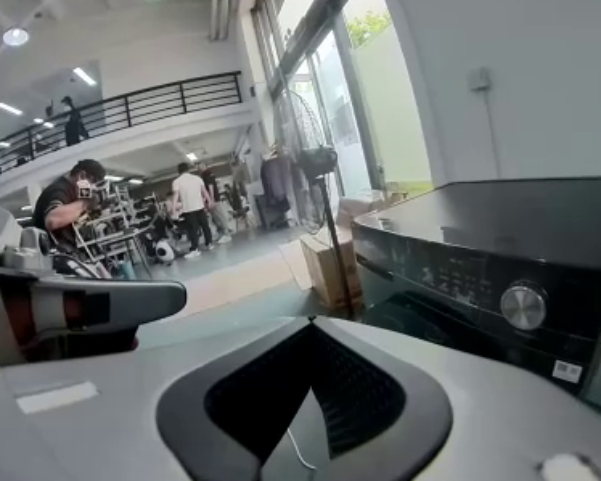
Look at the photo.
The depth of the spot at pixel [362, 50] is 1.63m.
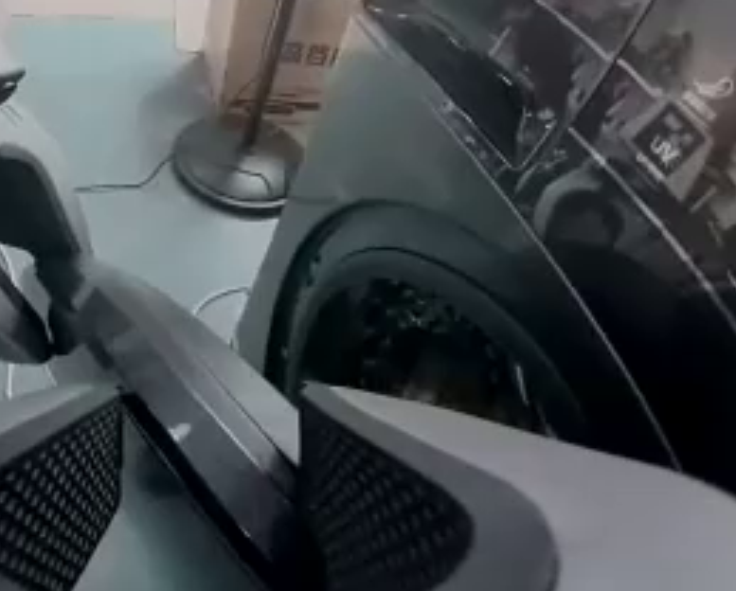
The depth of the spot at pixel [55, 274] is 0.17m.
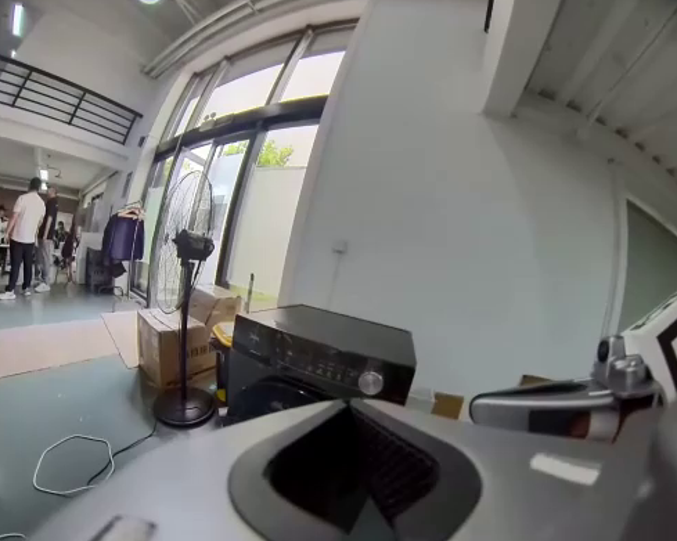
The depth of the spot at pixel [411, 397] is 0.92m.
